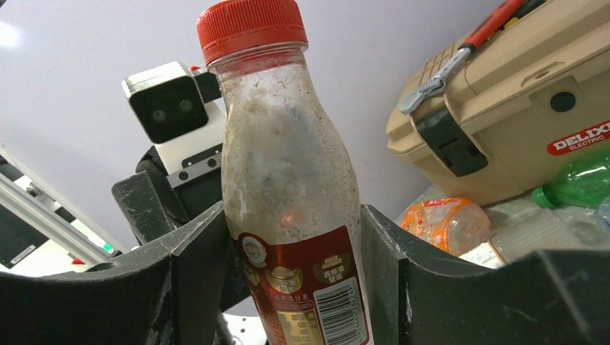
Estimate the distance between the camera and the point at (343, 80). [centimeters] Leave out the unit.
64.6
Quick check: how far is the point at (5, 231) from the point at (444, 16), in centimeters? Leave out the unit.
108.1
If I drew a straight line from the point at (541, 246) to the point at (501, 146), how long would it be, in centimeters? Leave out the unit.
13.8
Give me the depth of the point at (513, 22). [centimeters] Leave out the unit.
41.5
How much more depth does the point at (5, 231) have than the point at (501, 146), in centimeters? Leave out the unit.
27.8
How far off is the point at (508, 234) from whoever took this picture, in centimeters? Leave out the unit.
44.4
